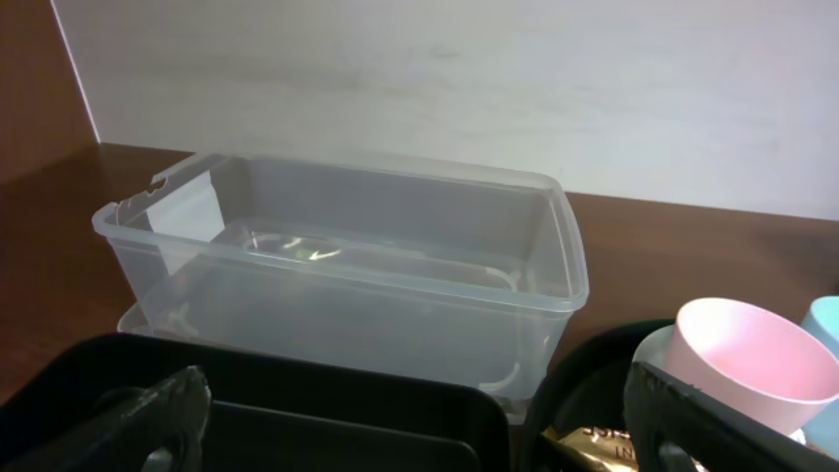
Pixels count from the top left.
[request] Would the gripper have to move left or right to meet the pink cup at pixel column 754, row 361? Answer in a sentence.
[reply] The pink cup at pixel column 754, row 361 lies to the gripper's right.
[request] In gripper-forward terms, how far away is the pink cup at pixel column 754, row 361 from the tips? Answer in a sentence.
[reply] Depth-wise, along the approach, the pink cup at pixel column 754, row 361 lies in front of the fingers by 132 mm.
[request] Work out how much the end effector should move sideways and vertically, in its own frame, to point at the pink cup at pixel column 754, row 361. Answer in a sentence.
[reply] The sideways and vertical offset from the gripper's axis to the pink cup at pixel column 754, row 361 is 209 mm to the right and 113 mm down.
